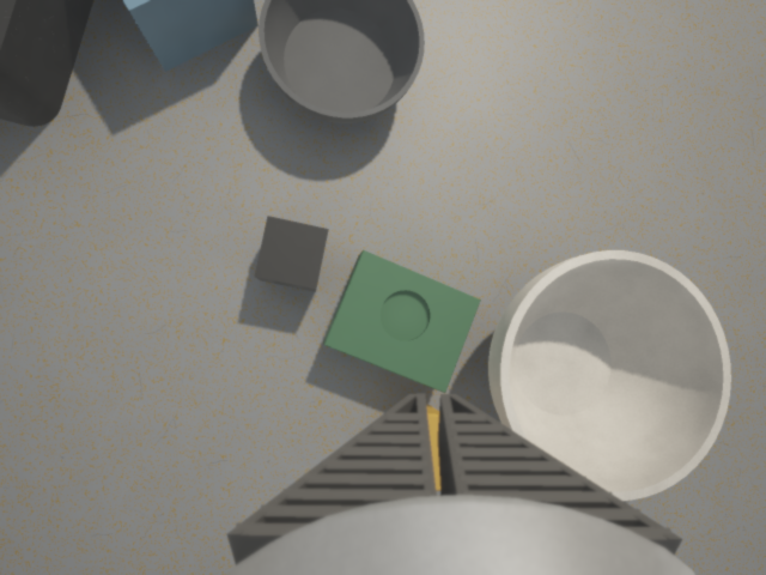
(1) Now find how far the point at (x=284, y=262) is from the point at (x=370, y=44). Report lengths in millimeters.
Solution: 135 mm
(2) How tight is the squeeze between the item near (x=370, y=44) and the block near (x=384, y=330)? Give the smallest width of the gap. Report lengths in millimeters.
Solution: 66 mm
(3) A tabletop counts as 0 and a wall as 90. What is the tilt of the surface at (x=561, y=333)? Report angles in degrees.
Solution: 0°
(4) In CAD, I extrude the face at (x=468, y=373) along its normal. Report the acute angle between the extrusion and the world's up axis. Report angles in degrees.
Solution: 0°
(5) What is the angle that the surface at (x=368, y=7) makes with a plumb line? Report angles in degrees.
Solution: 26°
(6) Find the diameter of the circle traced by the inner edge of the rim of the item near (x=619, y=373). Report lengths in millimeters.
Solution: 108 mm
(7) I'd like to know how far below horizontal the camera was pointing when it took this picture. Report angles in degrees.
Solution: 81°
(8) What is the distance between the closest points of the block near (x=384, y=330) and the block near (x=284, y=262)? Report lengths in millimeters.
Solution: 14 mm
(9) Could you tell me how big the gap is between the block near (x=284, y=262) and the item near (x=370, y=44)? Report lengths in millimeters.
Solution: 55 mm
